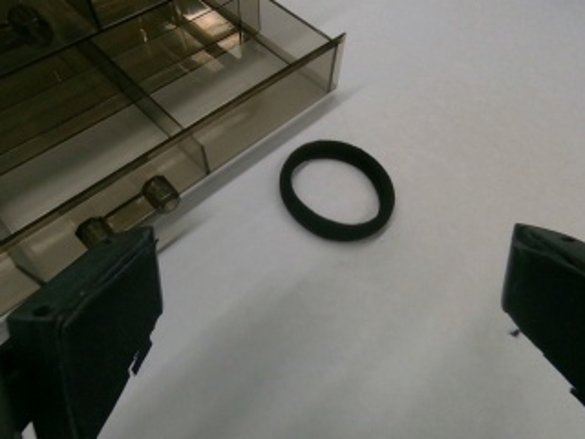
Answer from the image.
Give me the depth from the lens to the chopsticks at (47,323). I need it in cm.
chopsticks not visible
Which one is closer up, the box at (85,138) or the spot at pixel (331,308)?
spot at pixel (331,308)
